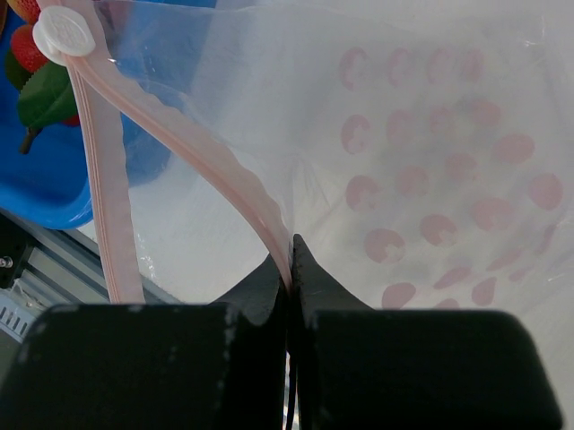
Q: Which has more distance from the camera: the spot at (14, 248) or the spot at (113, 309)?
A: The spot at (14, 248).
Q: The spot at (426, 198) and the spot at (125, 310): which is further from the camera?
A: The spot at (426, 198).
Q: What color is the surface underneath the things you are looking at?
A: White or pale grey
Q: Looking at this photo, what's the depth of the spot at (231, 88)? No need to be exact.
A: 300 mm.
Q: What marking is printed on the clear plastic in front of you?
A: Rows of pink spots
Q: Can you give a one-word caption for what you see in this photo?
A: Bag
Q: How far away from the viewer does the zip-top bag at (430, 107) sit? No need to be exact.
A: 269 mm.
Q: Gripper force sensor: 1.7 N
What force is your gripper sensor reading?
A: 1.7 N
